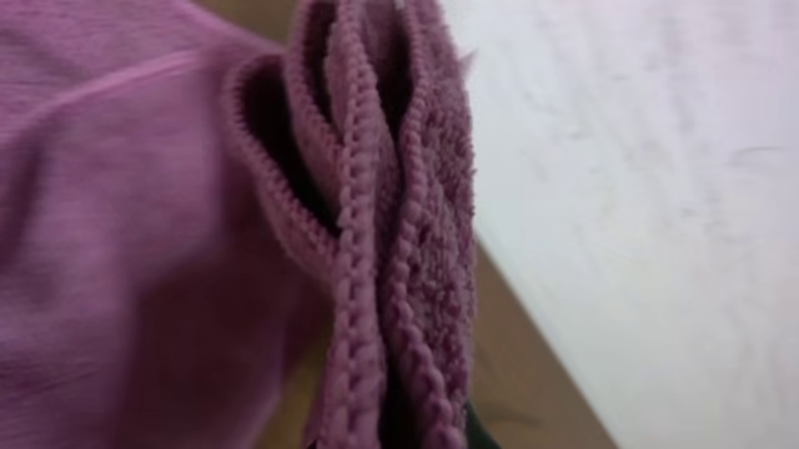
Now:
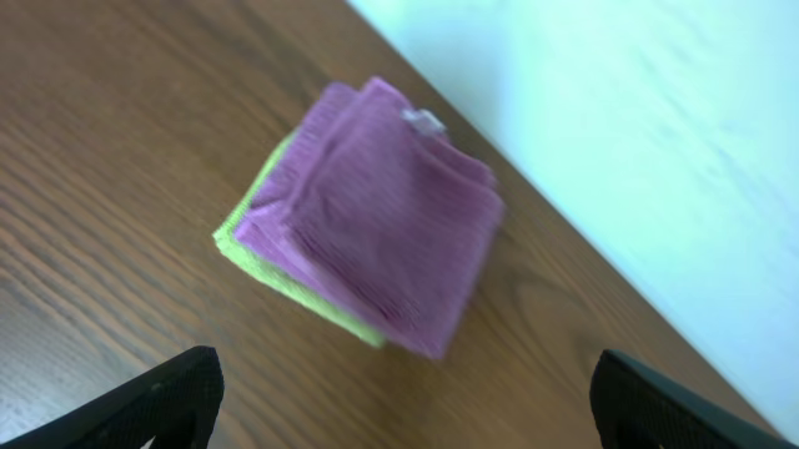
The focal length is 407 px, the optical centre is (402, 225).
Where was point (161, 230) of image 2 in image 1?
out of view
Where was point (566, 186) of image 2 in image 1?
[489, 195]
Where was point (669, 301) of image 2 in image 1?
[570, 341]
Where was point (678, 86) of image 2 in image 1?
[701, 86]
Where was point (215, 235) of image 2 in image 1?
out of view
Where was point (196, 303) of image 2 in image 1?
out of view
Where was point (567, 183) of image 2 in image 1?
[492, 192]
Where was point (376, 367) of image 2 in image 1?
out of view
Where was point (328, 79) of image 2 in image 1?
out of view
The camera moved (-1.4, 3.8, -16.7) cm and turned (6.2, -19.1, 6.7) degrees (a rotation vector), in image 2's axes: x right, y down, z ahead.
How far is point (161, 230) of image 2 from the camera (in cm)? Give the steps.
In image 1: out of view, so can't triangulate
Estimated depth ≈ 28.9 cm
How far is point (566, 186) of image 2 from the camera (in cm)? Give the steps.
In image 1: (489, 195)
Lens distortion: small
Without the rotation = (489, 195) rotated by (-6.2, 19.1, -6.7) degrees = (645, 218)
Parallax in x = 645 - 566 = 79 px
Pixels from centre = 645 - 402 = 243 px
Depth = (focal length × move right - pixels from centre × move ahead) / parallax = (407 × (-1.4) - 243 × (-16.7)) / 79 = (-569.8 - (-4058.1)) / 79 = 3488.3 / 79 = 44.2 cm
